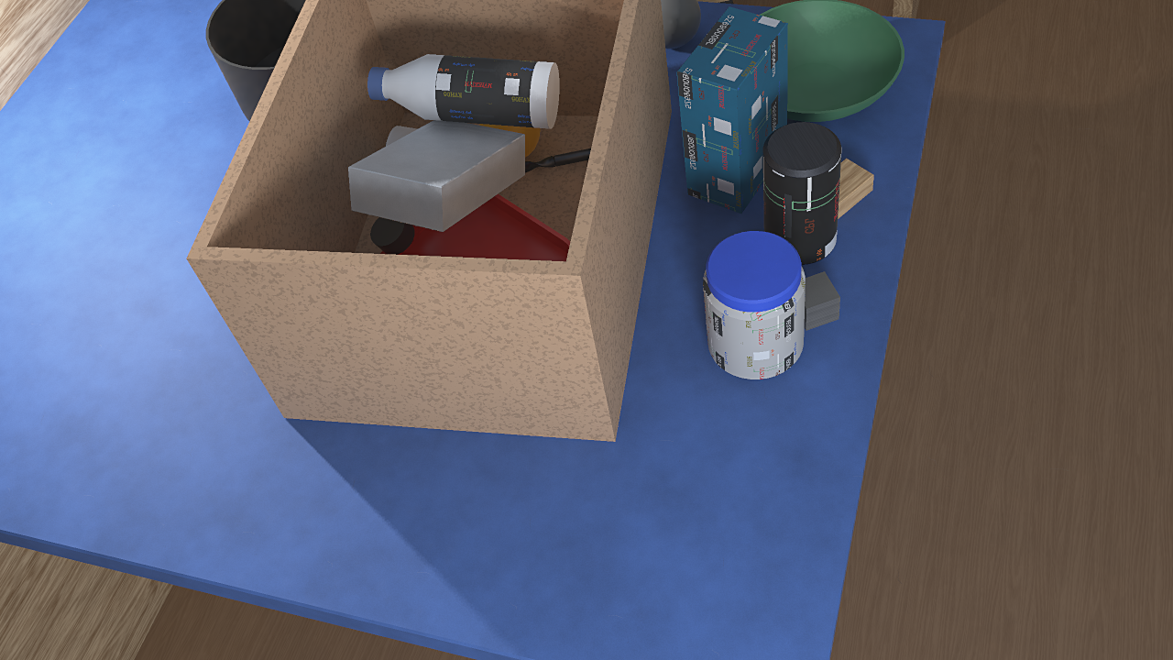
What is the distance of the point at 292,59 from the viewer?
3.317 feet

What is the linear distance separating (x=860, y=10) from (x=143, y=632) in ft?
4.490

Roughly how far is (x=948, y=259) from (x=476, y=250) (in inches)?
46.72

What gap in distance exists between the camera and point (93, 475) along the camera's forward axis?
3.441 ft

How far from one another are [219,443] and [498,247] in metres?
0.305

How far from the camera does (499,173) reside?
3.448ft

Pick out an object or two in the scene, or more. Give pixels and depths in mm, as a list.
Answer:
- box (732, 105): 1027 mm

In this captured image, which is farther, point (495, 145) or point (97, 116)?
point (97, 116)

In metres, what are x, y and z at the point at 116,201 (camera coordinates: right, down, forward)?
(-0.498, -0.136, 1.259)

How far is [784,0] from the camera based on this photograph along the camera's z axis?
98.92 inches

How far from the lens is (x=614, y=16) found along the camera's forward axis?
3.698ft

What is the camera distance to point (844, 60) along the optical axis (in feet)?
4.054

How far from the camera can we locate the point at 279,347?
0.964 m

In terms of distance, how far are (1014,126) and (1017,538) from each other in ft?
2.807

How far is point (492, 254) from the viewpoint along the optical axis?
110.2cm

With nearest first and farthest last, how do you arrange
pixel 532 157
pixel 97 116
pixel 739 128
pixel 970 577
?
pixel 739 128 < pixel 532 157 < pixel 97 116 < pixel 970 577

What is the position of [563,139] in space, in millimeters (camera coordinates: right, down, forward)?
(-24, -195, 1220)

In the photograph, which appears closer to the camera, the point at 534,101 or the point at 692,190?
the point at 534,101
